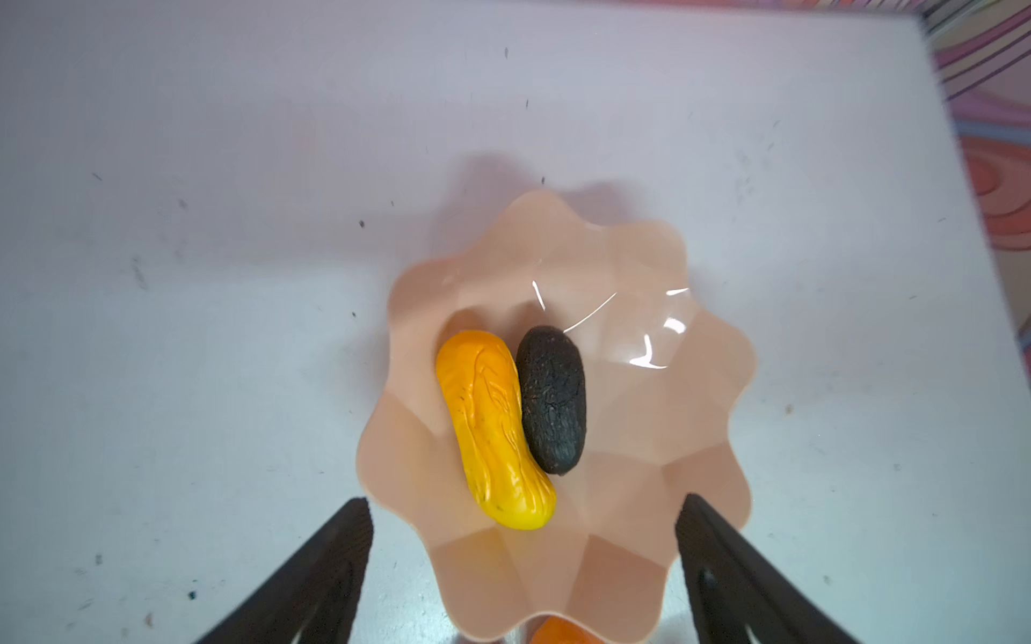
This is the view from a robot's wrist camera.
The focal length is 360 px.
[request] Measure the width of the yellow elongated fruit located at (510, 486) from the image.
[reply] About 40 millimetres
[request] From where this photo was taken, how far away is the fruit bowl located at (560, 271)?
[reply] About 263 millimetres
